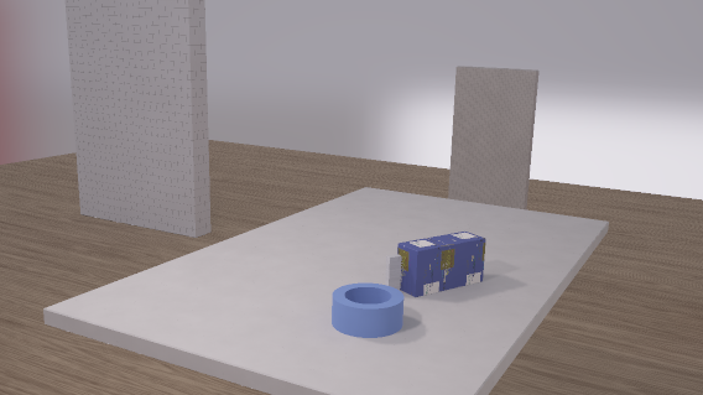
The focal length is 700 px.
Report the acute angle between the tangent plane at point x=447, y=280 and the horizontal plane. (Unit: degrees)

90 deg.

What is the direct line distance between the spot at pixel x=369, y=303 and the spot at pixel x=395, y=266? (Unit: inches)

4 in.

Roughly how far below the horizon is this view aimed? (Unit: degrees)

13 deg.

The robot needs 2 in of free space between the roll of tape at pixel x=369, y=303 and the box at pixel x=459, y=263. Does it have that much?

Yes.

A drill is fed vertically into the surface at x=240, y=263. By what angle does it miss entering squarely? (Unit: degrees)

0 deg.

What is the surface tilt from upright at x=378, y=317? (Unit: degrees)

0 deg.

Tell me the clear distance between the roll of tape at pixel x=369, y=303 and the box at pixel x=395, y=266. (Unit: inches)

3 in.

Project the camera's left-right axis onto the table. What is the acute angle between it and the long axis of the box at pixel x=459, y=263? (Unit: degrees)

34 deg.

